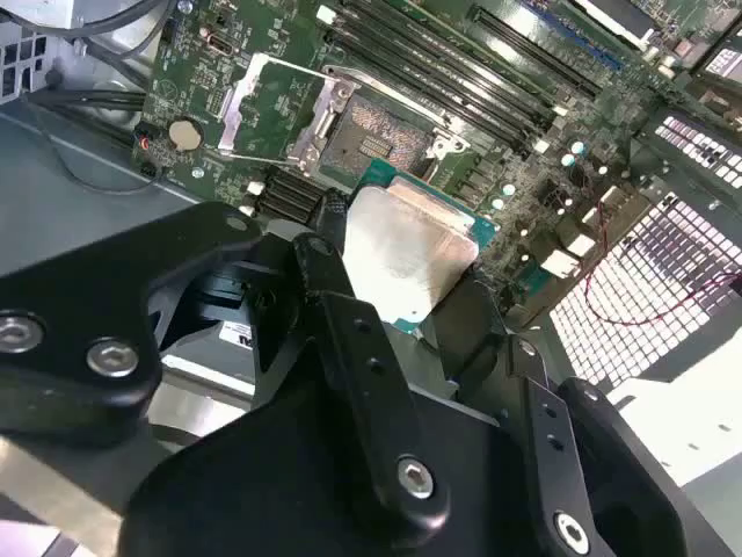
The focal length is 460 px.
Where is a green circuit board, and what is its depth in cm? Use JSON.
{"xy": [524, 80], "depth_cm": 27.3}
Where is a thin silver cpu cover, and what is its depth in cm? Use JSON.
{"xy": [410, 248], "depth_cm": 14.4}
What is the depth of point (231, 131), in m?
0.255
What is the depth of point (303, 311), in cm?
9.2
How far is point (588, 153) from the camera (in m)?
0.302
